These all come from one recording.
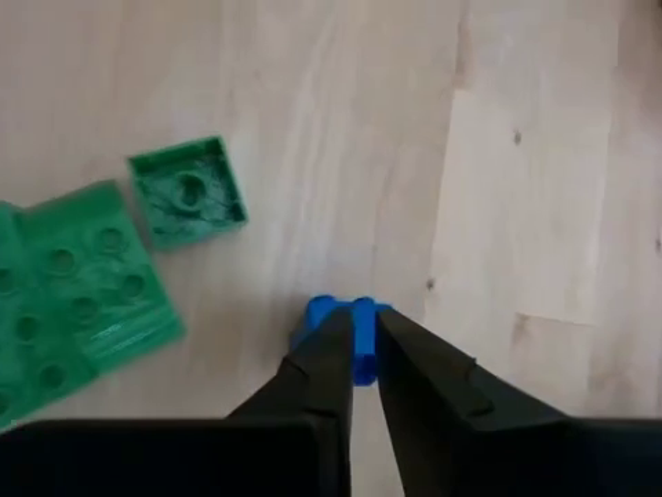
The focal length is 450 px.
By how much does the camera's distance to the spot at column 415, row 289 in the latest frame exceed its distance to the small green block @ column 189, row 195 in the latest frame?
From the camera, the spot at column 415, row 289 in the latest frame is more distant than the small green block @ column 189, row 195 in the latest frame by 4.4 centimetres.
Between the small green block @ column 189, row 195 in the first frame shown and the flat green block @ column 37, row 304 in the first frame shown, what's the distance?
The segment joining the small green block @ column 189, row 195 in the first frame shown and the flat green block @ column 37, row 304 in the first frame shown has a length of 5.7 centimetres.
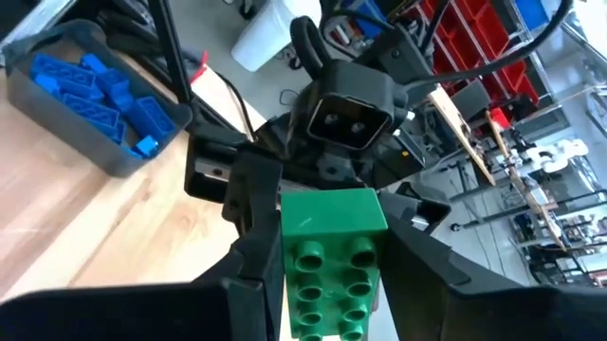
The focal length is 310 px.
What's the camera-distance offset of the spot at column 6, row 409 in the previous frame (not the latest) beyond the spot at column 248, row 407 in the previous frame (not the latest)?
The depth of the spot at column 6, row 409 in the previous frame (not the latest) minus the depth of the spot at column 248, row 407 in the previous frame (not the latest) comes out to 7.0 centimetres.
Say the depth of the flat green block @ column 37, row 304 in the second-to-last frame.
The flat green block @ column 37, row 304 in the second-to-last frame sits 13.3 centimetres from the camera.
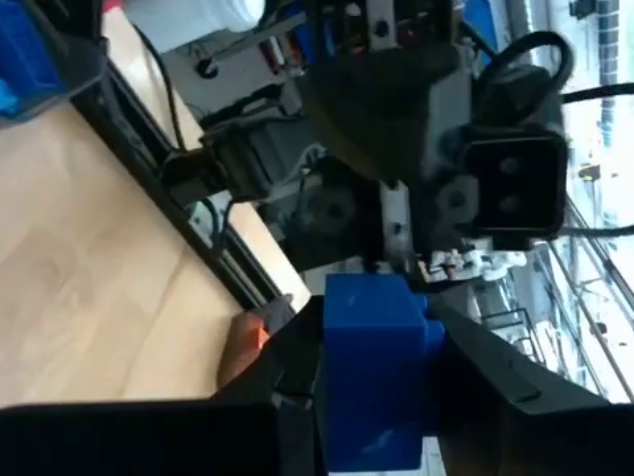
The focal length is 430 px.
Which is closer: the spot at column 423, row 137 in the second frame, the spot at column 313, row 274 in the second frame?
For the spot at column 423, row 137 in the second frame versus the spot at column 313, row 274 in the second frame, closer to the camera is the spot at column 313, row 274 in the second frame.
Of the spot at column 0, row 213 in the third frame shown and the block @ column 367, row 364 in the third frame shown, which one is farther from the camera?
Measured from the camera, the farther of the block @ column 367, row 364 in the third frame shown and the spot at column 0, row 213 in the third frame shown is the spot at column 0, row 213 in the third frame shown.
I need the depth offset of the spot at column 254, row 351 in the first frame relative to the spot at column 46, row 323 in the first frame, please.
Along the optical axis, the spot at column 254, row 351 in the first frame is offset behind the spot at column 46, row 323 in the first frame by 4.0 centimetres.
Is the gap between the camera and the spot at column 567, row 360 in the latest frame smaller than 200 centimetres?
nope
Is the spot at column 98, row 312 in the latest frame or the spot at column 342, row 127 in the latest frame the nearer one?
In the depth comparison of the spot at column 98, row 312 in the latest frame and the spot at column 342, row 127 in the latest frame, the closer one is the spot at column 342, row 127 in the latest frame.
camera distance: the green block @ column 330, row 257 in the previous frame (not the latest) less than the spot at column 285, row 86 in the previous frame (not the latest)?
yep
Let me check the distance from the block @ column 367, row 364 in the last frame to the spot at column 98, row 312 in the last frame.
The distance of the block @ column 367, row 364 in the last frame from the spot at column 98, row 312 in the last frame is about 37.0 centimetres.
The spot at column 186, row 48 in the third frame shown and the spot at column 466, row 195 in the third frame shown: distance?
The distance from the spot at column 186, row 48 in the third frame shown to the spot at column 466, row 195 in the third frame shown is 256.3 centimetres.
